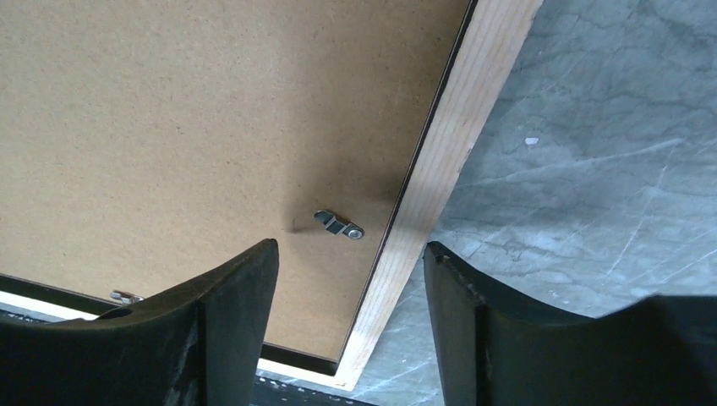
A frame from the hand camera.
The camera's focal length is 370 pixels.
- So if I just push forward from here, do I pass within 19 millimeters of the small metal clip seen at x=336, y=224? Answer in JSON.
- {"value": true}
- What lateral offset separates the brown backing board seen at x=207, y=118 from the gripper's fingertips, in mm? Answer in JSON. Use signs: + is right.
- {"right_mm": -51}
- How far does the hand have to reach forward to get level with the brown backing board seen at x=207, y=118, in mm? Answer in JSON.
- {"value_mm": 24}
